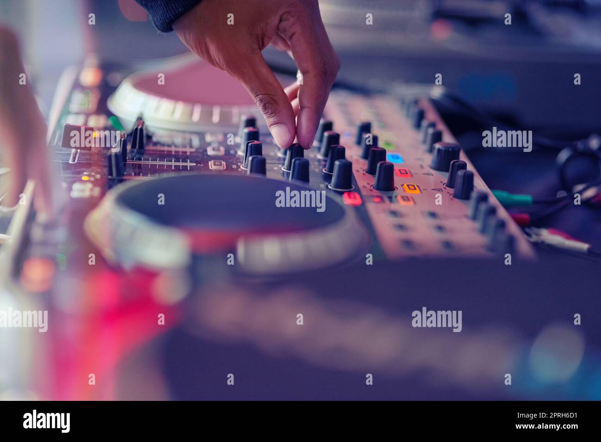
What's the z-distance of the dj mixer from the camera?
a. 34.1 cm
b. 193.9 cm
c. 108.6 cm
d. 60.9 cm
Answer: d
